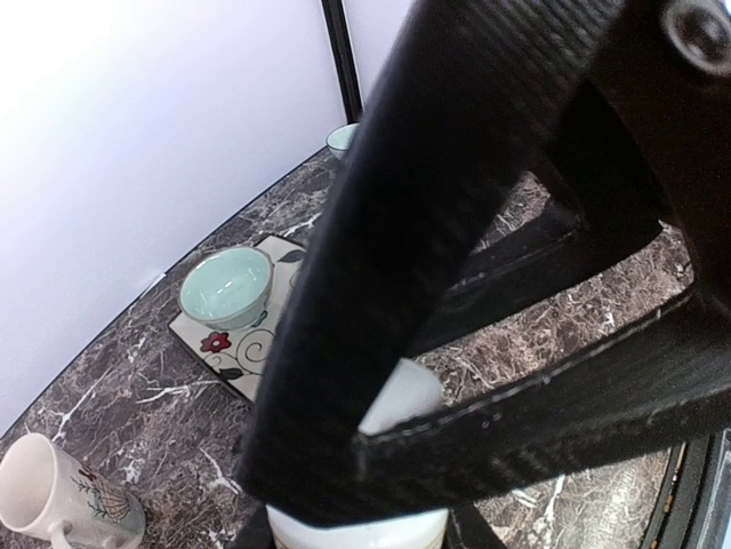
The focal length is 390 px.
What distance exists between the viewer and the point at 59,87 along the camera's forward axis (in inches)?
14.96

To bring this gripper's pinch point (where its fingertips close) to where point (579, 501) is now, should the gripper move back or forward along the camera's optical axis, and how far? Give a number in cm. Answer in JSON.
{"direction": "forward", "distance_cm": 16.9}

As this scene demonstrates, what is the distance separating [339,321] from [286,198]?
665mm

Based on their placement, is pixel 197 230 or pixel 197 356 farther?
pixel 197 230

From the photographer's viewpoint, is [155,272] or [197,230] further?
[197,230]

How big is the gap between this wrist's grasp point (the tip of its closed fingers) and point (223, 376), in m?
0.353

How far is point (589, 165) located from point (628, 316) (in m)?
0.418

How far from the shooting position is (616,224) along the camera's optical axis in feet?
0.227

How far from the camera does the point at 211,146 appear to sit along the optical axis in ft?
2.014

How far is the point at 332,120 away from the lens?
0.819 meters

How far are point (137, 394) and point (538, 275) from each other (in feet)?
1.622

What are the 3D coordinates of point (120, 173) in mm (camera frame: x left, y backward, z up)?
(352, -501, 154)

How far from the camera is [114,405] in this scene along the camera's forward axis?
420 mm

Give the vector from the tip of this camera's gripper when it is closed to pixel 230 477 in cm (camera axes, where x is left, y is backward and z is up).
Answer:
(12.6, -24.7, -14.4)

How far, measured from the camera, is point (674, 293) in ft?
1.237

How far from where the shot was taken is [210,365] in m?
0.421

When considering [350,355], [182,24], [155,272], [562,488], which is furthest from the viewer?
[155,272]

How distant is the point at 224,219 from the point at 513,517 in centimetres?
69.5

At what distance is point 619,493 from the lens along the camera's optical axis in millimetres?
254

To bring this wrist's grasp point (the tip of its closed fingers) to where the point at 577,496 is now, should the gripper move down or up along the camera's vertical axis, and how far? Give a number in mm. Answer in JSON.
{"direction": "down", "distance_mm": 137}

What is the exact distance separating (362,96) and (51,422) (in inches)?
34.08

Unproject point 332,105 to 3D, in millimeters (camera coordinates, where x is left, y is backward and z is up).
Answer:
(49, -805, 373)

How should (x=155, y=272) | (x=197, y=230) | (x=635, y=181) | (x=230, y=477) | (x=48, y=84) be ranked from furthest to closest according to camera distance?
(x=197, y=230), (x=155, y=272), (x=48, y=84), (x=230, y=477), (x=635, y=181)

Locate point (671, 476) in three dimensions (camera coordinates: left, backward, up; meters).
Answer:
(-0.291, -0.246, -0.184)

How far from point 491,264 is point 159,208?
2.017ft

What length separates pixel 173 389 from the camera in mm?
426

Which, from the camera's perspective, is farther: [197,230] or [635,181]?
[197,230]
